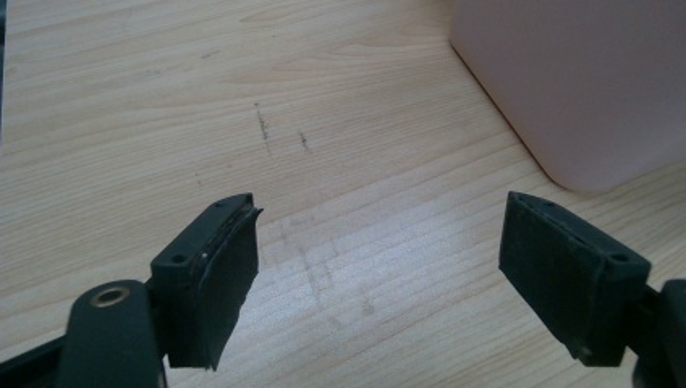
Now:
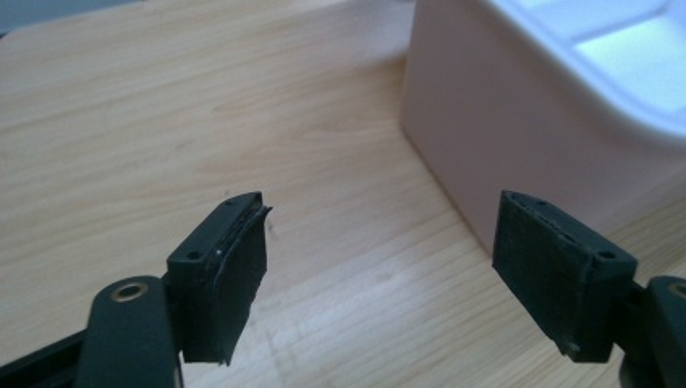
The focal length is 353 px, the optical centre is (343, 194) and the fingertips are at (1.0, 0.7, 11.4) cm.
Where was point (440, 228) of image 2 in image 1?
[494, 149]
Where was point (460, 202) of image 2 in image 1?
[516, 125]
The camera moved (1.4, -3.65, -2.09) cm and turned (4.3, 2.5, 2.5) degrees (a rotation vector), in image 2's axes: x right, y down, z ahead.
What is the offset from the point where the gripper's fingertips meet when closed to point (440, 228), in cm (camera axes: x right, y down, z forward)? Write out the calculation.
Match in image 1: (494, 149)
Lens distortion: small
Corrected for the turn = (494, 149) rotated by (-4.3, -2.5, -2.5) degrees = (474, 170)
Shift in y = 170 − 228 = -58 px
Pixels from centre = 170 − 194 = -24 px
Depth = (focal length × move down − pixels from centre × move ahead) / shift = (353 × (-3.65) − (-24) × (-2.09)) / (-58) = (-1288.45 − 50.16) / (-58) = -1338.61 / (-58) = 23.1 cm
Right of the camera = (x − centre x) × depth / focal length = (440 − 343) × 23.1 / 353 = 6.3 cm
Down from the camera = (y − centre y) × depth / focal length = (228 − 194) × 23.1 / 353 = 2.2 cm
From the fingertips = (right, down, depth) − fingertips = (6.3, 2.2, 23.1) − (1.0, 0.7, 11.4) = (5.3, 1.5, 11.7) cm
Between the fingers? no
